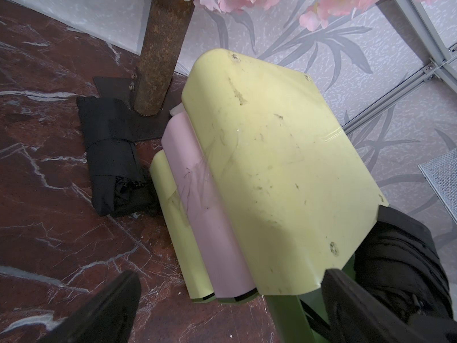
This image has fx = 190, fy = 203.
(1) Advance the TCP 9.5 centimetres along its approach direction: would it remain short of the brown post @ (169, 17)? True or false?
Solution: true
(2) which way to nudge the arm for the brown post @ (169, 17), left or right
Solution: From what I can see, left.
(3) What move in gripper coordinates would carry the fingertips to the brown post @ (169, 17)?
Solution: Move the gripper 7.7 centimetres to the left, 14.1 centimetres up and 23.7 centimetres forward.
